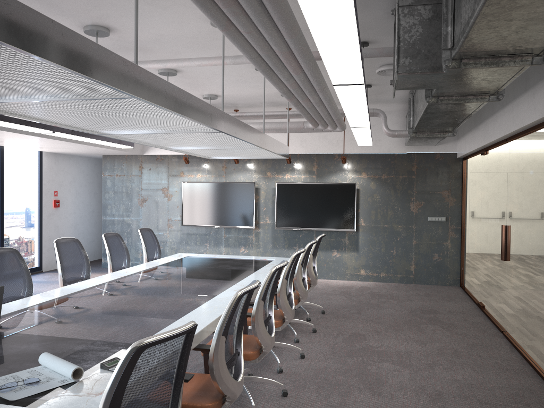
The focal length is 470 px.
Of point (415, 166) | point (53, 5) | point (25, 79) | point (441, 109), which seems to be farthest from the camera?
point (415, 166)

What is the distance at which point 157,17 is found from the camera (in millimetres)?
4404

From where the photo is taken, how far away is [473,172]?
314 inches

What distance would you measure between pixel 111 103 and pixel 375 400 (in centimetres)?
312

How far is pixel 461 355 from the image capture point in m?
5.08

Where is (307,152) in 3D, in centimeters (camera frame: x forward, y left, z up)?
(955, -72, 105)

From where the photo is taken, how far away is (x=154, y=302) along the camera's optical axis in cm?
416

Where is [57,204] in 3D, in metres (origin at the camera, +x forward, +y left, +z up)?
(10.36, 4.71, -0.02)

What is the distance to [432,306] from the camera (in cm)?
729

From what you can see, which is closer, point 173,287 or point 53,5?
point 53,5

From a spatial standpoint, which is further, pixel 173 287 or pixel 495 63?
pixel 173 287

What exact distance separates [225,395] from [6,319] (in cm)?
187

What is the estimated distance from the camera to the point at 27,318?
11.8ft

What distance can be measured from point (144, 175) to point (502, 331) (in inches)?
298

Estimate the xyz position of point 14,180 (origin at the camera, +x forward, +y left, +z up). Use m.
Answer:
(9.21, 5.04, 0.45)

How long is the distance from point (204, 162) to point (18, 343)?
7274 millimetres

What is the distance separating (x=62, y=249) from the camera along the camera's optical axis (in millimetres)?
5443

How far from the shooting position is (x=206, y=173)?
10038 mm

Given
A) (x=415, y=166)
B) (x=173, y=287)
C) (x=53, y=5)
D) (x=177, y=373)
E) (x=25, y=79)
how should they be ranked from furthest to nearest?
(x=415, y=166), (x=173, y=287), (x=53, y=5), (x=25, y=79), (x=177, y=373)

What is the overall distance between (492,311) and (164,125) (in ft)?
16.7

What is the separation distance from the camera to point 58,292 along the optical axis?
14.8 feet

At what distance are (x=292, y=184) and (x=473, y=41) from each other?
666 centimetres

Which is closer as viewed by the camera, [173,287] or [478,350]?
[173,287]
